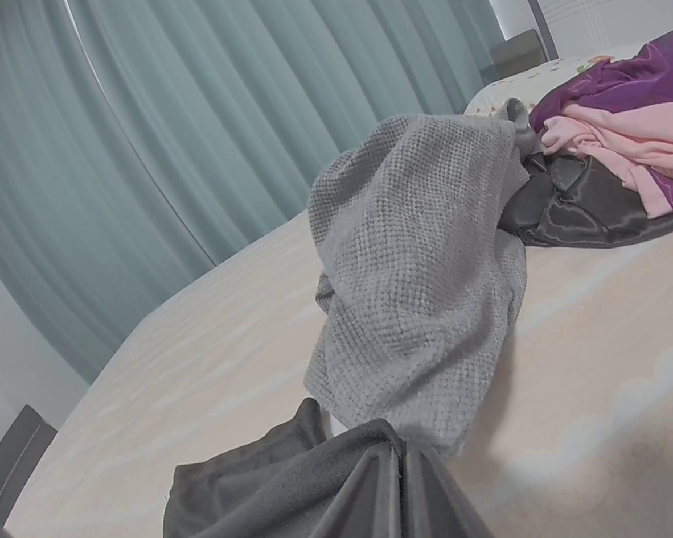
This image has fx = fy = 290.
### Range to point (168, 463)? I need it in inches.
8.8 in

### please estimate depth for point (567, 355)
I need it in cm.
11.5 cm

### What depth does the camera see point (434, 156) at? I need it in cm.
16.0 cm

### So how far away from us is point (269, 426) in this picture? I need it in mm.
197 mm

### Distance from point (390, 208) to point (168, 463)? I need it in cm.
28.6 cm

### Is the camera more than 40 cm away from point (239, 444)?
No

